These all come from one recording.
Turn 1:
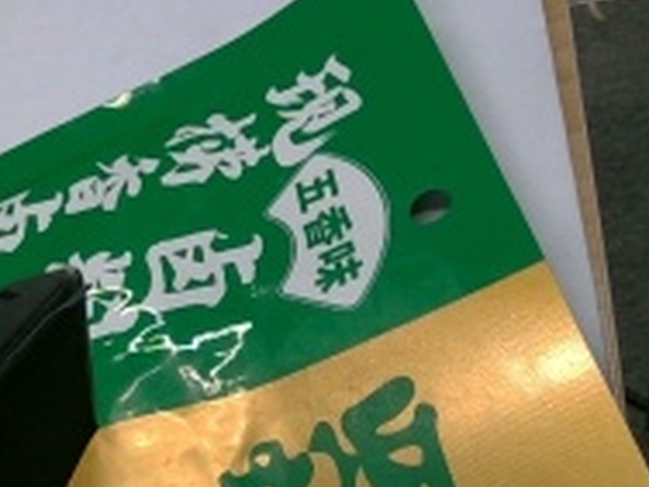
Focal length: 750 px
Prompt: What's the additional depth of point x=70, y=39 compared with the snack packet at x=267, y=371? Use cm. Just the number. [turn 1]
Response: 12.3

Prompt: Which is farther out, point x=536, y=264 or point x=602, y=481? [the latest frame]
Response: point x=536, y=264

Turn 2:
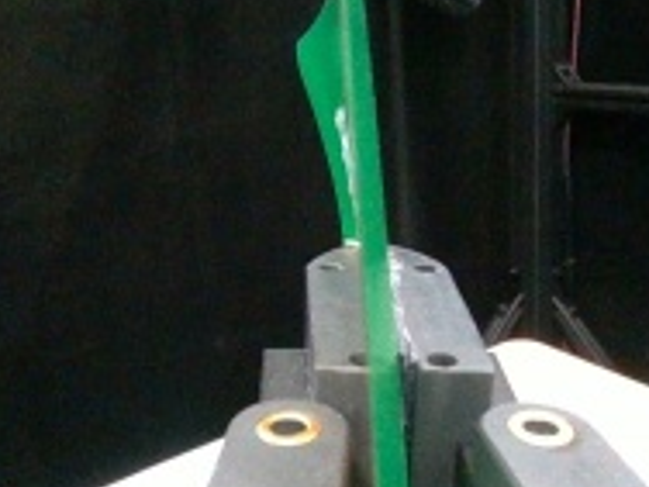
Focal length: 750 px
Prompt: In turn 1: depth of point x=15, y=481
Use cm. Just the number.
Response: 7.7

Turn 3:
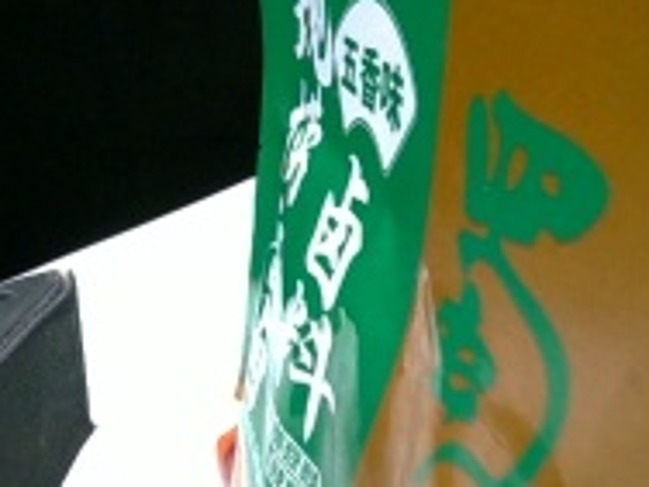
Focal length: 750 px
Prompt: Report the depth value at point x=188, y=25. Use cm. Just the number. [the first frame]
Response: 23.5

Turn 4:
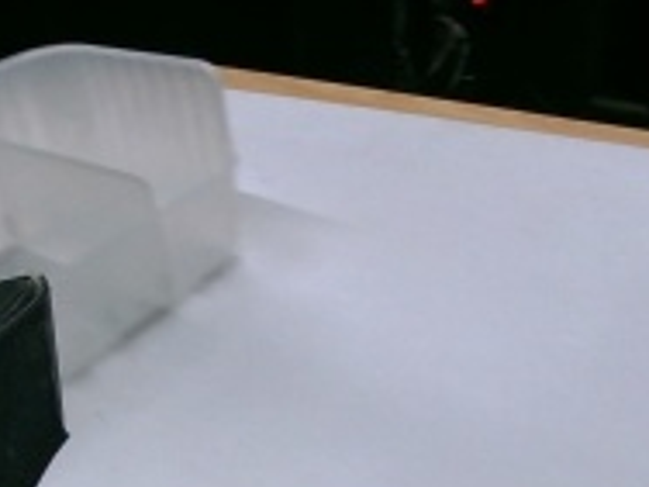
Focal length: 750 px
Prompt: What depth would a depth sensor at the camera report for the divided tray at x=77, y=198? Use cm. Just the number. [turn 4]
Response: 35.1

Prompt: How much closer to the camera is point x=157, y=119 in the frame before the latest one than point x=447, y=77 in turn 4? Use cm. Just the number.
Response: 80.7

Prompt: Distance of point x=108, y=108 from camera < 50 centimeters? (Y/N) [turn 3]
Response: N.

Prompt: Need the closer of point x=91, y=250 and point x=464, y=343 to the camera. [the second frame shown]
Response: point x=464, y=343

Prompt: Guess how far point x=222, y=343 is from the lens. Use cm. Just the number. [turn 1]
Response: 13.9

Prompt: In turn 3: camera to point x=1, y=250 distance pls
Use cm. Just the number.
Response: 107.3

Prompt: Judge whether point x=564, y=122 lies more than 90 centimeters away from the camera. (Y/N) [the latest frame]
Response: N.

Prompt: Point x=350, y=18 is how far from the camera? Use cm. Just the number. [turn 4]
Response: 160.3

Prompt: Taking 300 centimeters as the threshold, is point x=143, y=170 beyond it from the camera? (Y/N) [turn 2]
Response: N.

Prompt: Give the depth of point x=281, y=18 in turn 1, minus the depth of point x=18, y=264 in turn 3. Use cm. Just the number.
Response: -90.4

